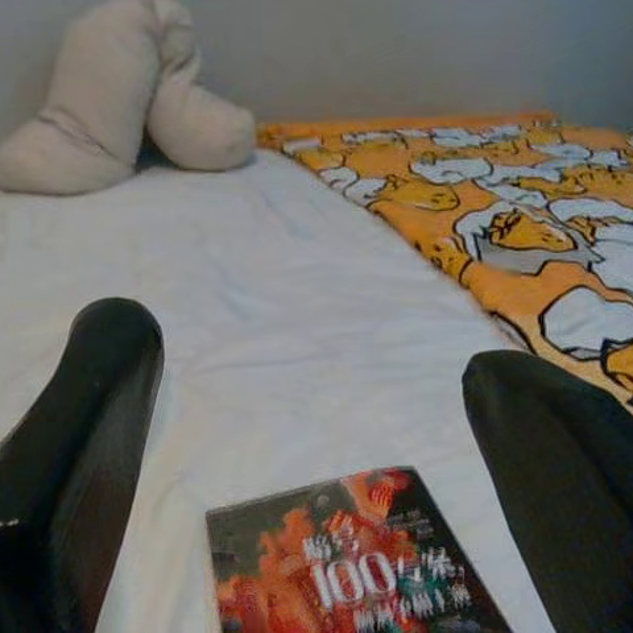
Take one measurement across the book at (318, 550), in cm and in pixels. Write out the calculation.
Physical size ≈ 14.2 cm
Edges: (211, 550), (462, 550)
Size in pixels = 462 − 211 = 251 px
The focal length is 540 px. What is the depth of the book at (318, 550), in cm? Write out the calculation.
Distance = focal length × physical size / size in pixels = 540 × 14.2 / 251 = 30.5 cm
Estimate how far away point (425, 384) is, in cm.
44.3
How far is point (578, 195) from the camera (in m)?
0.806
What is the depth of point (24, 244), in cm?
70.3
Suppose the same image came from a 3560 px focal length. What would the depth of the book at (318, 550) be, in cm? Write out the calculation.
Distance = focal length × physical size / size in pixels = 3560 × 14.2 / 251 = 201.4 cm
